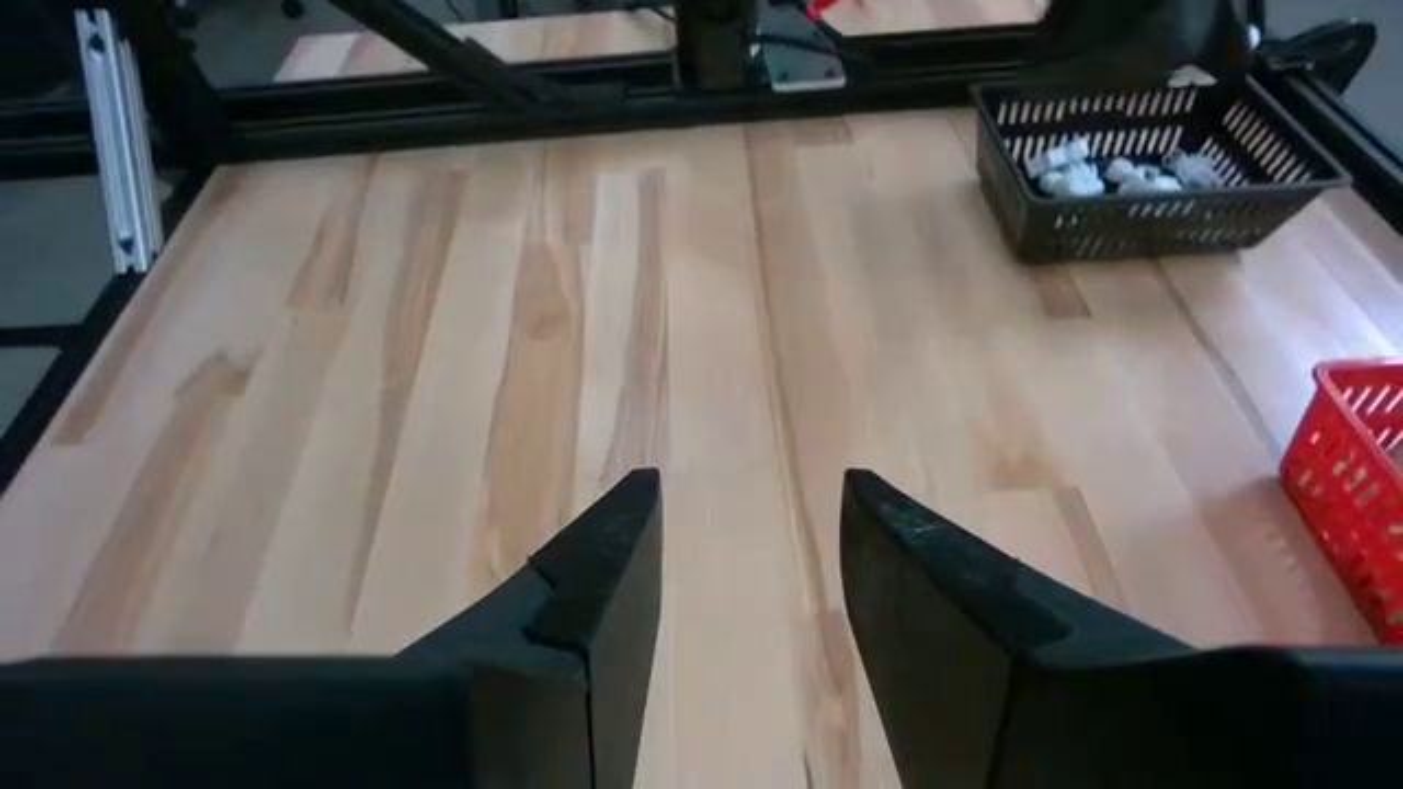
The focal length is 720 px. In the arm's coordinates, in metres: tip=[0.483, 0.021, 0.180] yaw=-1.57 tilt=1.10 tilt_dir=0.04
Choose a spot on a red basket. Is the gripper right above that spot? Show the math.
Red basket: pixel (1342, 478)
Spot straight below the gripper: below the picture
Gap right in the picture ≈ 0.218 m
Gap up in the picture ≈ 0.095 m
Picture right, in the arm's axes = (cos(yaw), sin(yaw)) = (cos(-1.57), sin(-1.57)) = (0.001, -1.000)
Picture up, in the arm's axes = (-sin(yaw), cos(yaw)) = (1.000, 0.001)
Move = gap right × picture right + gap up × picture up = 0.218 × (0.001, -1.000) + 0.095 × (1.000, 0.001) = (0.095, -0.218) m
New position = tip + move = (0.483, 0.021) + (0.095, -0.218) = (0.578, -0.197) m
Length of the move = √(0.095² + (-0.218)²) = 0.238 m
Lined up (within 0.02 m)? 0.238 ≥ 0.02, so no
